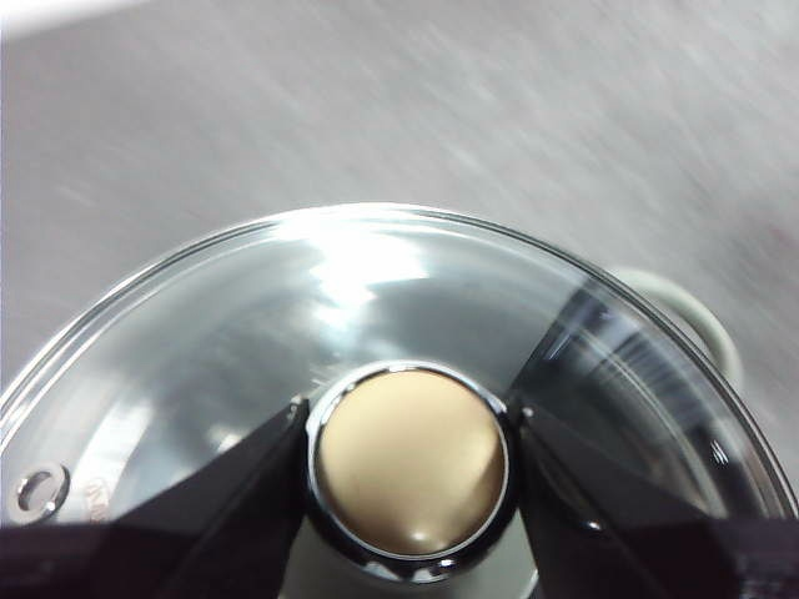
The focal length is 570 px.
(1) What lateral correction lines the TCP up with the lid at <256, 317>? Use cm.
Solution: 5.6 cm to the left
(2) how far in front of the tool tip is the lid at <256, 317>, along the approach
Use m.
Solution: 0.079 m
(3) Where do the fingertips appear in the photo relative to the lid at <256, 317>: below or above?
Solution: below
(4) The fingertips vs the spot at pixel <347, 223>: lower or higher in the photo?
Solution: lower
